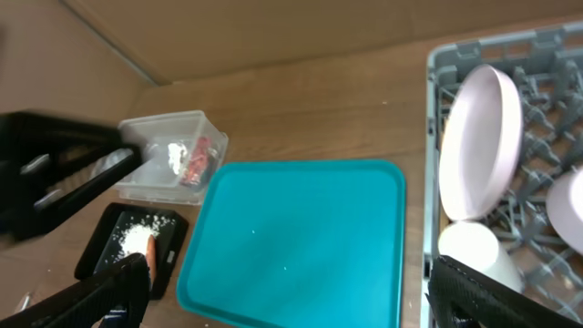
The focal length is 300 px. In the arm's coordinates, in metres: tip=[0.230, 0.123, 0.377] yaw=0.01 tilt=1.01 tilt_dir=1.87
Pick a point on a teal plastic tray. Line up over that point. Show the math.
Teal plastic tray: pixel (292, 264)
Going straight down, the gripper lands at: (406, 318)
Error right in the image ≈ -0.170 m
Error up in the image ≈ 0.084 m
Image right, in the arm's axes = (cos(yaw), sin(yaw)) = (cos(0.01), sin(0.01)) = (1.000, 0.010)
Image up, in the arm's axes = (-sin(yaw), cos(yaw)) = (-0.010, 1.000)
Move = error right × image right + error up × image up = -0.170 × (1.000, 0.010) + 0.084 × (-0.010, 1.000) = (-0.171, 0.082) m
Target = tip + move = (0.230, 0.123) + (-0.171, 0.082) = (0.059, 0.205) m
Length of the move = √((-0.171)² + 0.082²) = 0.190 m
Lined up before moving (within 0.02 m)? 0.190 ≥ 0.02, so no
